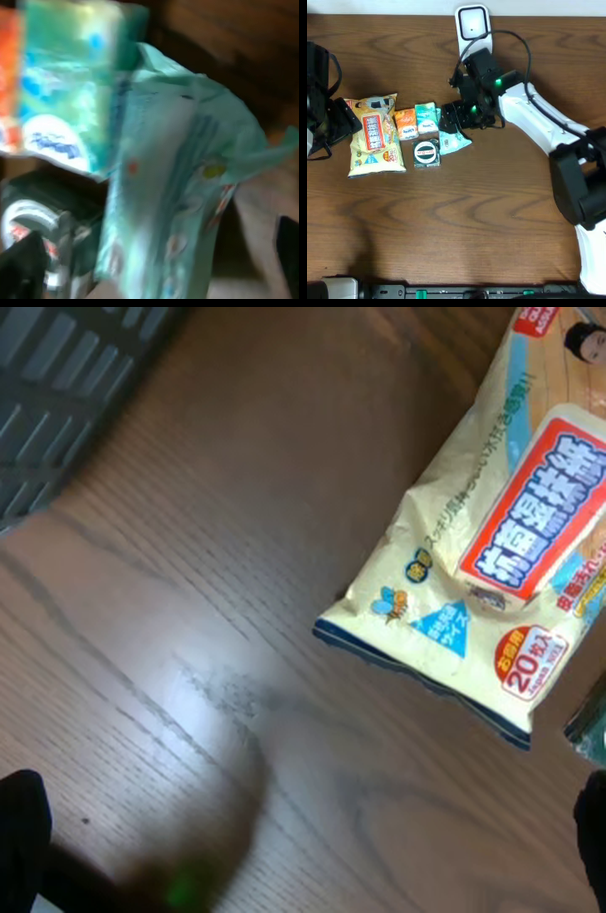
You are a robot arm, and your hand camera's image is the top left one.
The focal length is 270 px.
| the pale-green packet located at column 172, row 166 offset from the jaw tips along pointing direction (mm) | 9 |
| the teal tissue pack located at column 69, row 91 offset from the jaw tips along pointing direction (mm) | 39 |
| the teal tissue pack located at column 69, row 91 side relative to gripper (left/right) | left |
